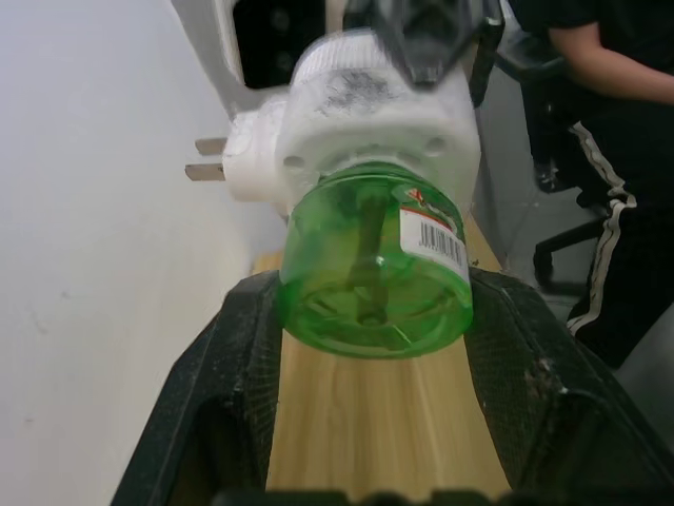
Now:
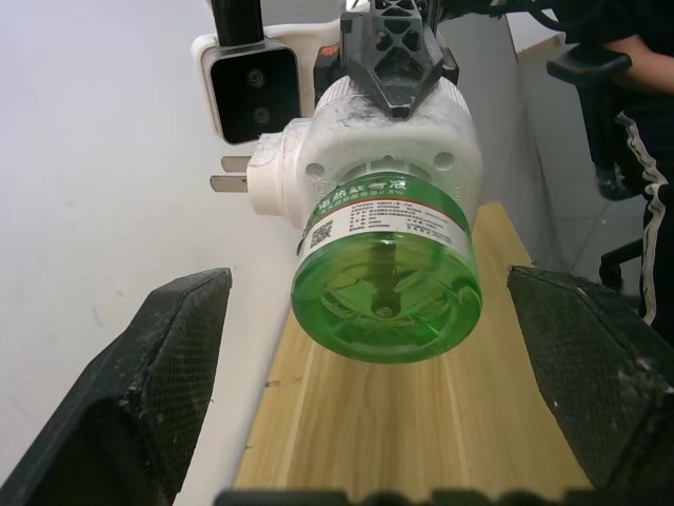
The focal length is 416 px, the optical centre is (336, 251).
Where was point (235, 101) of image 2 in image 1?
moved
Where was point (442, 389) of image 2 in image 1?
[413, 386]
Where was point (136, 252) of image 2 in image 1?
[79, 250]
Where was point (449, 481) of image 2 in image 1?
[425, 480]
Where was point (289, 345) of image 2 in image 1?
hidden
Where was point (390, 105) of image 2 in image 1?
moved
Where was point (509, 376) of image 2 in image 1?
hidden
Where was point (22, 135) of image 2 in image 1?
out of view
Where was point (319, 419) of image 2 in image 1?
[286, 419]
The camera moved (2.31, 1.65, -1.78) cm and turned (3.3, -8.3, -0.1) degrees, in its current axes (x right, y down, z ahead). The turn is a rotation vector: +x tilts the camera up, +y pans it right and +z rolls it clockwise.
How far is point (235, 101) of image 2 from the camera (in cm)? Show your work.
In image 1: it moved, so can't triangulate
Depth ≈ 18.6 cm
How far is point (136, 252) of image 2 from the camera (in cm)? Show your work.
In image 1: (79, 250)
Lens distortion: small
Corrected for the turn = (79, 250) rotated by (-3.3, 8.3, 0.1) degrees = (156, 273)
Parallax in y = 273 - 252 = 21 px
Pixels from centre = 273 - 251 = 22 px
Depth = (focal length · move down - pixels from centre · move ahead) / parallax = (416 · 1.65 - 22 · (-1.78)) / 21 = (686.4 - (-39.16)) / 21 = 725.56 / 21 = 34.6 cm
